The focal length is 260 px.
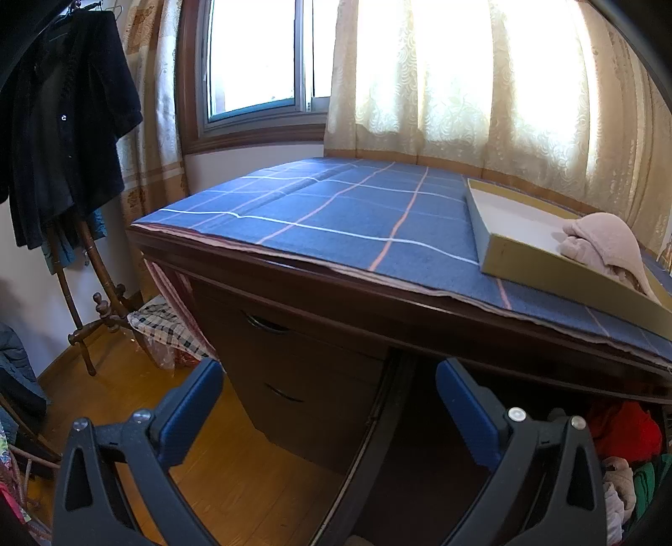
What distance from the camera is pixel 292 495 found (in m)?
0.55

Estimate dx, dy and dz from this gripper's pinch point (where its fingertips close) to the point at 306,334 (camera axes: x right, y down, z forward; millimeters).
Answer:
(-24, 16, 145)

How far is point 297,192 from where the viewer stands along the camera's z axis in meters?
0.33

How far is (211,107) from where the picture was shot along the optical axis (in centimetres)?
88.5

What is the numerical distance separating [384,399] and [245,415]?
0.77 m

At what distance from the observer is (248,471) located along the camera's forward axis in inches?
23.49

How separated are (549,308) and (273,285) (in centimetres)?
20.3

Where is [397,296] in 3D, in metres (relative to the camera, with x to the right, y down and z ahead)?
(0.041, 0.006, 0.149)

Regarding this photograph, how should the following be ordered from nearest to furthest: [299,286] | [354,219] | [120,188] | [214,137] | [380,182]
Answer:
[299,286]
[354,219]
[380,182]
[120,188]
[214,137]

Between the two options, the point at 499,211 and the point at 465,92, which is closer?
the point at 499,211

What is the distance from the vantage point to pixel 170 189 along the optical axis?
97.6 centimetres

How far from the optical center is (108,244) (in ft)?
3.17

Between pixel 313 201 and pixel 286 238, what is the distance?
108 mm

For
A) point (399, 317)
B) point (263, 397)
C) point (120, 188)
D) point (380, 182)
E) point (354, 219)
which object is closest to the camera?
point (399, 317)

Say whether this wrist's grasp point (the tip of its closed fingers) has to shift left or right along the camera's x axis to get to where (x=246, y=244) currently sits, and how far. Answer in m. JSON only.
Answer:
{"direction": "left", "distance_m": 0.065}

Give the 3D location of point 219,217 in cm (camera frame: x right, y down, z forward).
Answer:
(-11.8, -7.6, 25.4)

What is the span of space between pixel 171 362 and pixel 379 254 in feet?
3.39

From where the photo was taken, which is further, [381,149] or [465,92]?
[381,149]

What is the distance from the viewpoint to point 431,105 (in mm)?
482

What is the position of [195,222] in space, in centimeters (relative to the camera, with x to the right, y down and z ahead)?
(-14.4, -7.0, 24.6)

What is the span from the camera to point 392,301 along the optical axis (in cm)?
15.2

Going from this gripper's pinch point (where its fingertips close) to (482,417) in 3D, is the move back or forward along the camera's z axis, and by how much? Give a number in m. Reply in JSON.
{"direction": "back", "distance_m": 0.067}

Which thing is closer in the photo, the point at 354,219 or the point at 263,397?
the point at 354,219

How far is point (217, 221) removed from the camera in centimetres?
24.3

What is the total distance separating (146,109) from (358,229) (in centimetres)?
123.0

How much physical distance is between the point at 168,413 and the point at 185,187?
51.16 inches

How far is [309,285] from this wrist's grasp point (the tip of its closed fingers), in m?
0.06
